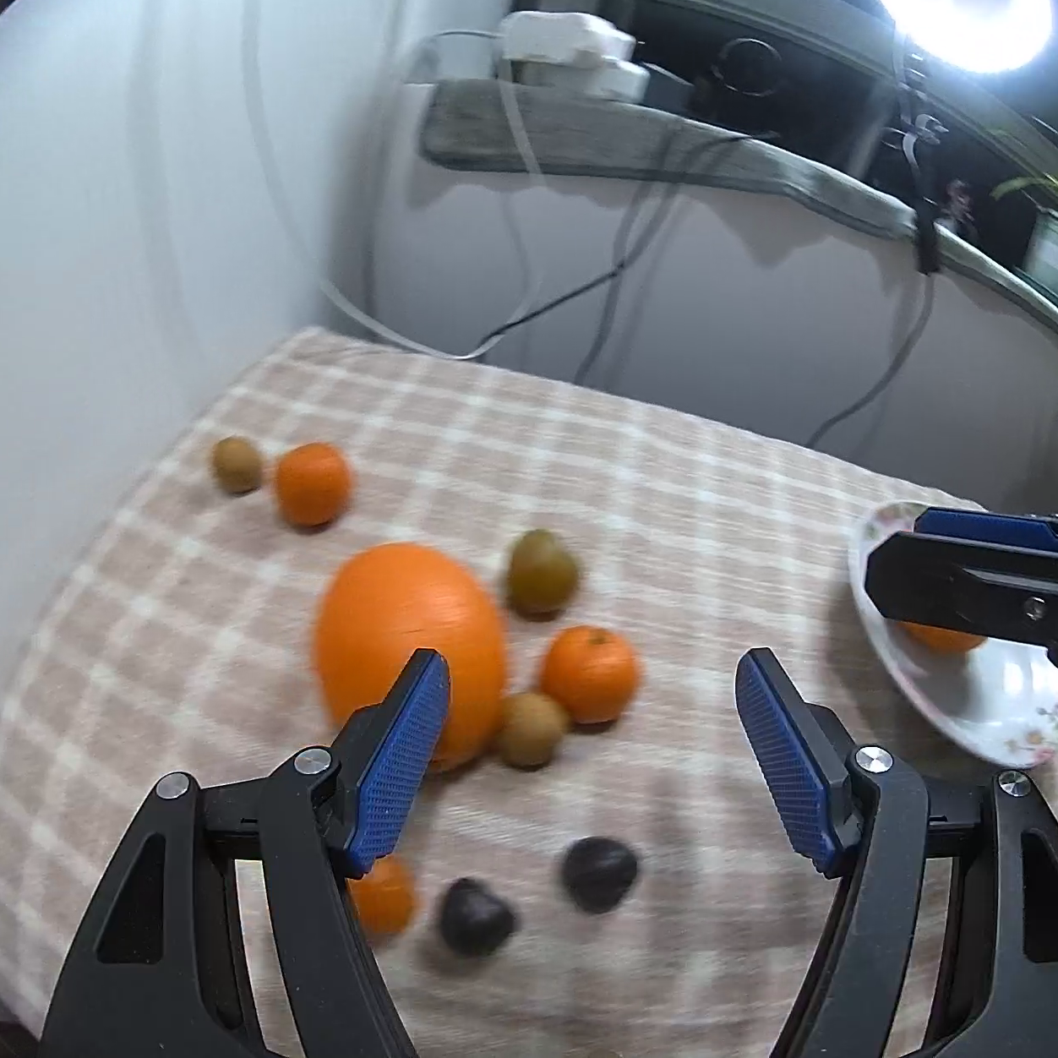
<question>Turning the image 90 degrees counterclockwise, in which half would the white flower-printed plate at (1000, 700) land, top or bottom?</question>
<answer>Top.</answer>
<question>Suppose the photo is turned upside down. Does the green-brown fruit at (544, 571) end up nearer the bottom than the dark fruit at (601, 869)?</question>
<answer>Yes.</answer>
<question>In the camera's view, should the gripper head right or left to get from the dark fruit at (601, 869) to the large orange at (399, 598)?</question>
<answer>Left.</answer>
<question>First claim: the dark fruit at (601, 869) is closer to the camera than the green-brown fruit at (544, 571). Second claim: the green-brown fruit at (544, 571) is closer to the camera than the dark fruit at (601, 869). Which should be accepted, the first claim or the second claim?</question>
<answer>The first claim.</answer>
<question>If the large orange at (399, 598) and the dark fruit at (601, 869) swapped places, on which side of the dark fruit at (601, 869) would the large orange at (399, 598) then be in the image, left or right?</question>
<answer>Right.</answer>
